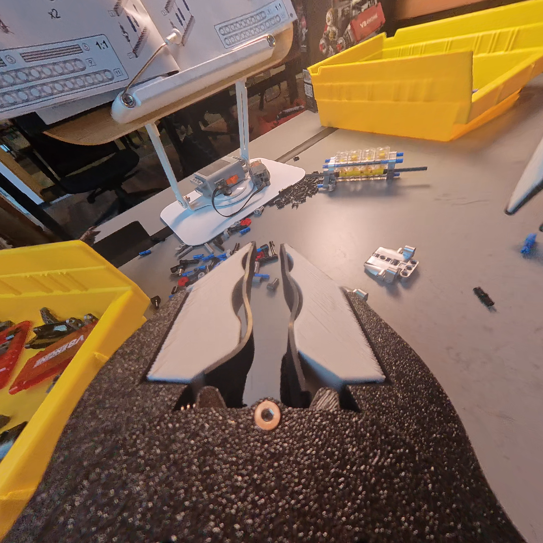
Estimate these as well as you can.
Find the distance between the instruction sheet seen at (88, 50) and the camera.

17.9 centimeters

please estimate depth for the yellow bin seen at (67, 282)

21.3 centimeters

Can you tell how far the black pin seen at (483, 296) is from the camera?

17.3 centimeters

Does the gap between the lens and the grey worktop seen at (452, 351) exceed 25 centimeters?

no

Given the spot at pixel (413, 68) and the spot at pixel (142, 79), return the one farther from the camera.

the spot at pixel (413, 68)

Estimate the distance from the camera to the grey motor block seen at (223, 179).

35.8 centimeters

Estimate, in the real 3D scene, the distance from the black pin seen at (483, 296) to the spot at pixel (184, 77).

32.8 centimeters

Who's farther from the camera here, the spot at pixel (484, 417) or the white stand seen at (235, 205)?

the white stand seen at (235, 205)

